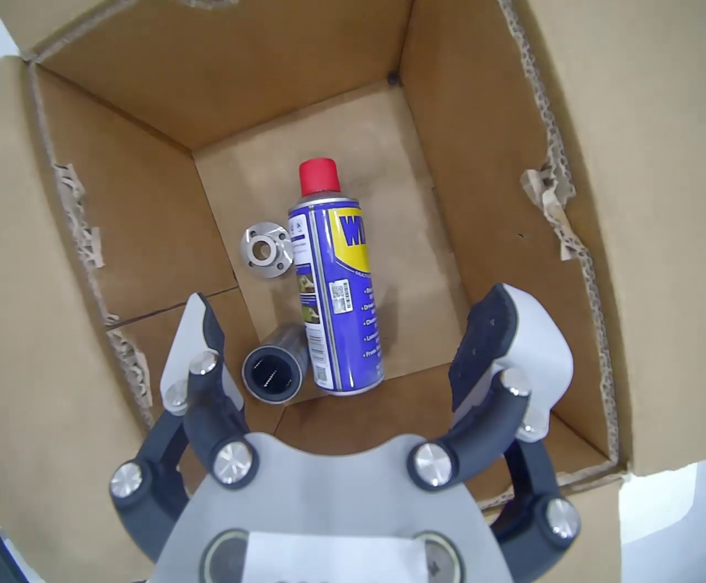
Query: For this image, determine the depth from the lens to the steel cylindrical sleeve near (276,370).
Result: Approx. 22.5 cm.
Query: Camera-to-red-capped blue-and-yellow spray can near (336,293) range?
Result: Approx. 20.5 cm.
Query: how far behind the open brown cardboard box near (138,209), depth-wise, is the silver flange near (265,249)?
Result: Approx. 9.0 cm.
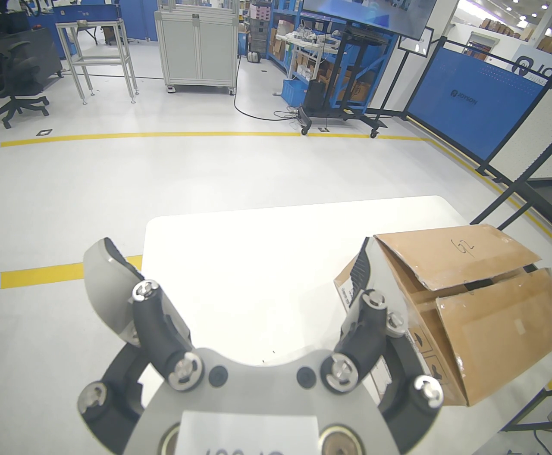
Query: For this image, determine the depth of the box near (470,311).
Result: Approx. 24.4 cm.
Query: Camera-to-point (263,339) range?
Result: Approx. 35.9 cm.
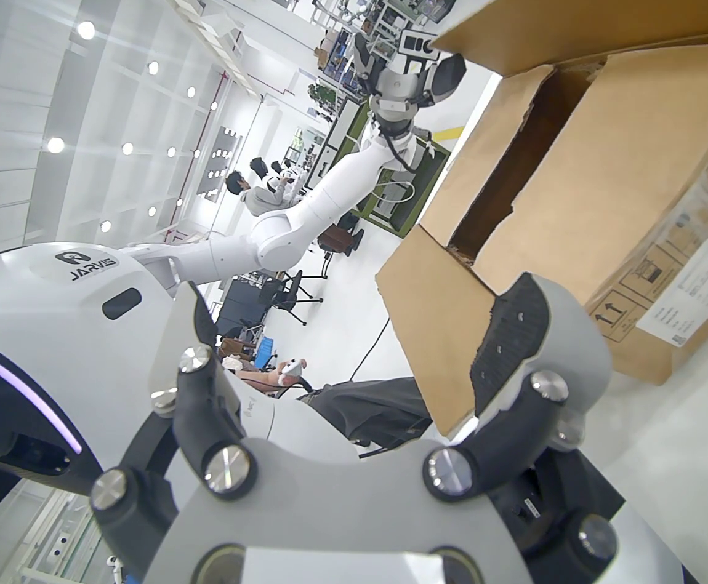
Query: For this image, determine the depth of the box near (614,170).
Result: Approx. 19.6 cm.
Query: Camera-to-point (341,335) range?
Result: Approx. 268.7 cm.
